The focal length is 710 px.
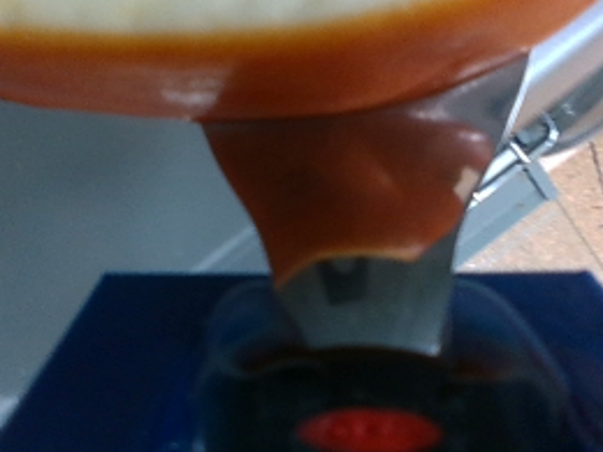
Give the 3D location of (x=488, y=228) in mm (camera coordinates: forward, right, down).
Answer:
(308, 80, 1)

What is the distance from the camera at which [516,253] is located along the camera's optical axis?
37.6 centimetres

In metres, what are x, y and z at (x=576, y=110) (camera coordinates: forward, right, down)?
(0.234, 0.089, -0.038)

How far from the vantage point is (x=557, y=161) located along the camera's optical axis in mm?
310

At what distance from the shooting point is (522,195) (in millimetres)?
308

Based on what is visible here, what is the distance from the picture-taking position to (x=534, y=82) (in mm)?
137

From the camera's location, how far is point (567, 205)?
37.8 cm

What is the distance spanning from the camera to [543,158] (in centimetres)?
30.8

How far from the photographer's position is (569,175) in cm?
37.9

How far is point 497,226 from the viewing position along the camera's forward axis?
30.9 centimetres

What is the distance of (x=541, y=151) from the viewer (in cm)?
24.8
